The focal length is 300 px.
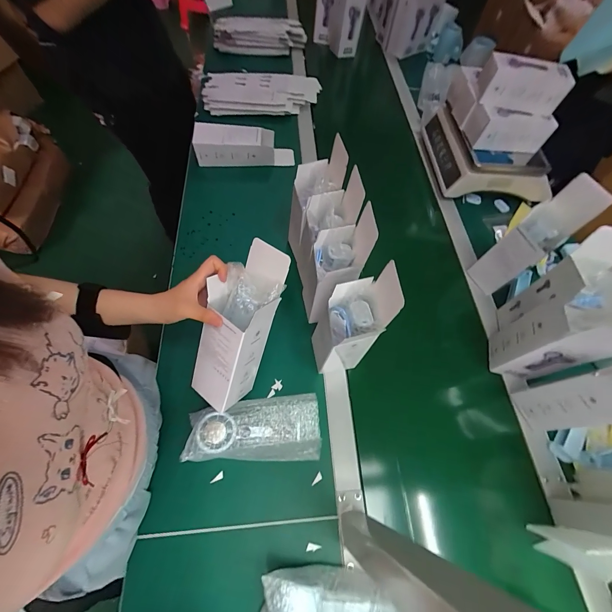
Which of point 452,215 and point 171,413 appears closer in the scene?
point 171,413

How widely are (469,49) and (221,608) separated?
5.087ft

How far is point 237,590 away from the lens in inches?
16.41

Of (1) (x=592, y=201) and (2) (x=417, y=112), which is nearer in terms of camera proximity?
(1) (x=592, y=201)

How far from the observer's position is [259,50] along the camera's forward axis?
1.020 m

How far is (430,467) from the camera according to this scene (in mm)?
897

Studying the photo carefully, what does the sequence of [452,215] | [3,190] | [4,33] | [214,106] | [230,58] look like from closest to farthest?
[452,215] < [214,106] < [230,58] < [3,190] < [4,33]

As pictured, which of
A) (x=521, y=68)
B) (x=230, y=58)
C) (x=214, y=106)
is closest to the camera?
(x=521, y=68)

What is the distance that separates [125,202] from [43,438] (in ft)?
6.588

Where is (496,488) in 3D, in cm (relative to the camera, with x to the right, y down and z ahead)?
(48.4, 46.4, 77.3)

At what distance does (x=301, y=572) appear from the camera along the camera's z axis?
403 mm

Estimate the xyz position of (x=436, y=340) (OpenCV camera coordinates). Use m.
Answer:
(0.397, 0.104, 0.919)

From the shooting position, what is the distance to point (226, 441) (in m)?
0.442

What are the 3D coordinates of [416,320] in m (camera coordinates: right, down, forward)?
(0.369, 0.049, 1.011)

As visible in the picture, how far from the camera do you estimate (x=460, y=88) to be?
773mm

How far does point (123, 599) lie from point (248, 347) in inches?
14.62

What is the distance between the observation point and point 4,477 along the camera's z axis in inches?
6.72

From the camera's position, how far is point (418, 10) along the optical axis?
0.974 meters

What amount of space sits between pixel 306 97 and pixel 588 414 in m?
0.997

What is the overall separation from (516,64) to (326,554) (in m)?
0.951

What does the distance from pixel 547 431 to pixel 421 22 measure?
1.230m

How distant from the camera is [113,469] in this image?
12.03 inches

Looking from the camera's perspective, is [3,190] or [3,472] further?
[3,190]
